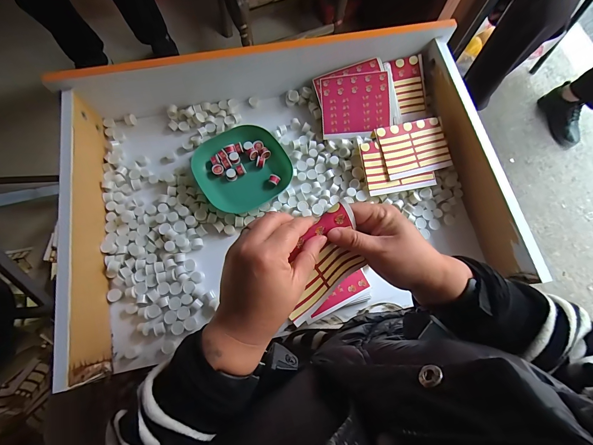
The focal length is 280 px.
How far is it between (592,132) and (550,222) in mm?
486

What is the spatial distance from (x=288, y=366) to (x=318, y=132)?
0.36m

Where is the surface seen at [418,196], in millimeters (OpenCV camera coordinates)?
(190, -40, 442)

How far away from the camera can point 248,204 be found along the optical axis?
441 mm

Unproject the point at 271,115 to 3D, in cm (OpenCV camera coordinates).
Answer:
(-4.4, -18.8, 50.1)

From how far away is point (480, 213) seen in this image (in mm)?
433

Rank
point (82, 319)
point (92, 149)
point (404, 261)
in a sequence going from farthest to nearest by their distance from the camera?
point (92, 149) > point (82, 319) > point (404, 261)

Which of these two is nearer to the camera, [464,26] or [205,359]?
[205,359]

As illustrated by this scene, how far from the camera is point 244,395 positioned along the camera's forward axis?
0.23m

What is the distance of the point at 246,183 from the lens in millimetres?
451

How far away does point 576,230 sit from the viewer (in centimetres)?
105.4

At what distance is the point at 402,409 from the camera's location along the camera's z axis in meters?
0.16

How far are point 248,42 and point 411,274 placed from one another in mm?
921

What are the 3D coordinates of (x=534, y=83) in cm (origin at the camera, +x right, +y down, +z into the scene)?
(103.1, -60.2, 123.3)

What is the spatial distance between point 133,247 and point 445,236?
1.529 ft

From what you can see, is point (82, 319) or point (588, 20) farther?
point (588, 20)

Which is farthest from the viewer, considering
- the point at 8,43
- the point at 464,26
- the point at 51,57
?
the point at 51,57

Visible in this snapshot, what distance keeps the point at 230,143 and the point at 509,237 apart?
42.7 cm

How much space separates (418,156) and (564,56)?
1.43 meters

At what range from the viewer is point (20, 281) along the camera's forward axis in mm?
711

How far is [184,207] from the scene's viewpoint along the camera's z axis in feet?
1.42

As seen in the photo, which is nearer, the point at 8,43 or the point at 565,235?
the point at 565,235

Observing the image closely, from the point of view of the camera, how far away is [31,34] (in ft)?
5.24
